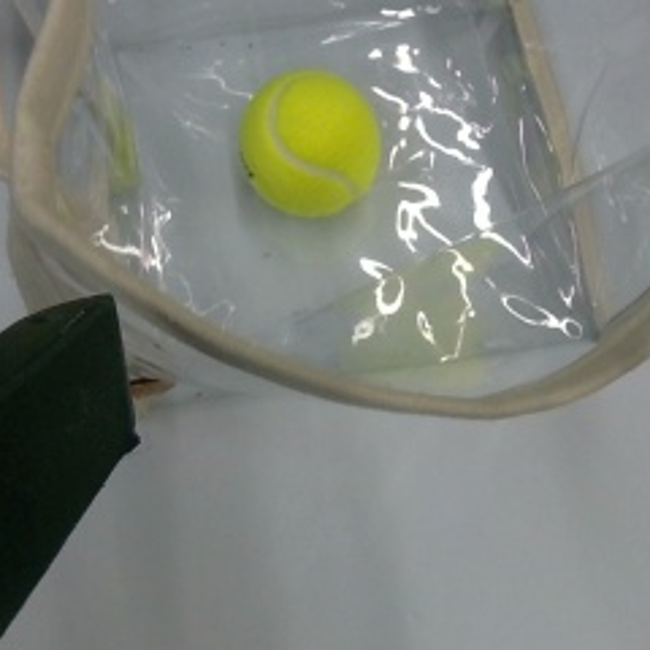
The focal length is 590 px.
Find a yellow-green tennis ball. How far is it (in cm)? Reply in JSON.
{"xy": [310, 128], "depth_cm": 25.5}
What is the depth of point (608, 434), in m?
0.301
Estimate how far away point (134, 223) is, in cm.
30.2
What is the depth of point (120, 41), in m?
0.325
